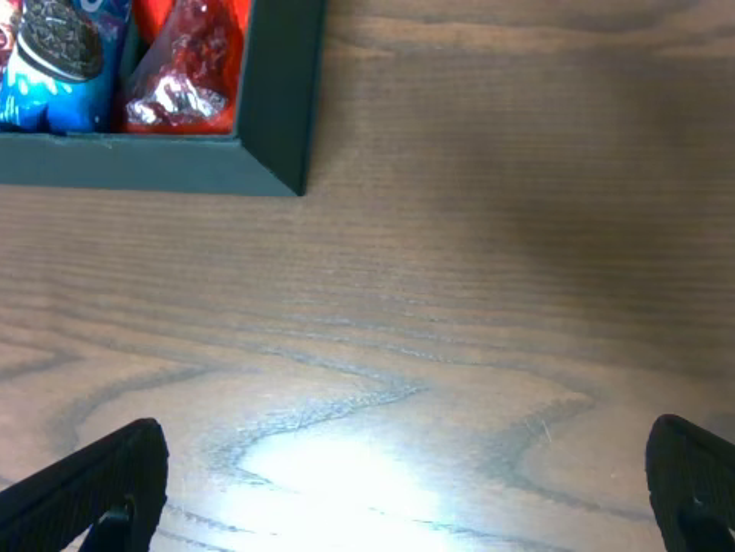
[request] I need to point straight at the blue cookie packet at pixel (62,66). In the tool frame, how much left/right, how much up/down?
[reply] left 15.0 cm, up 6.4 cm
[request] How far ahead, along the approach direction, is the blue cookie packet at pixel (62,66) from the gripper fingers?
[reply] approx. 16.2 cm
